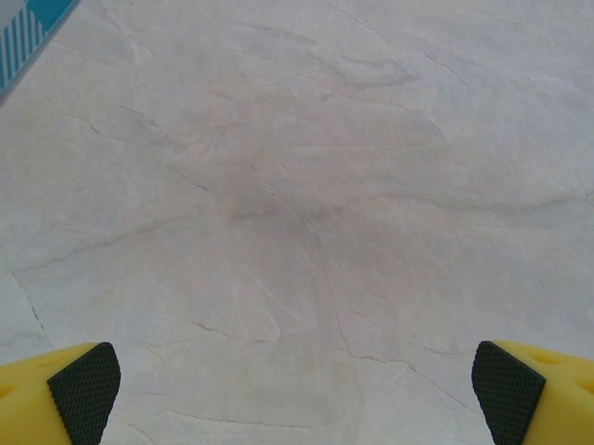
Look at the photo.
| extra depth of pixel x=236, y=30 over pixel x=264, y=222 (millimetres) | 65 |
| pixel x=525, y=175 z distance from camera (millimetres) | 281 |
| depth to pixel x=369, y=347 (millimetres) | 239 |
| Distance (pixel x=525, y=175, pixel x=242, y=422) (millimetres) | 273 |
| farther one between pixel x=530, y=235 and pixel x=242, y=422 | pixel x=530, y=235 |
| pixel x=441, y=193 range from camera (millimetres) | 277 |
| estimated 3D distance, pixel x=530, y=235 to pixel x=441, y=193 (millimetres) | 70 |
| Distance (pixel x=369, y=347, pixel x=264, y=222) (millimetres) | 112 |
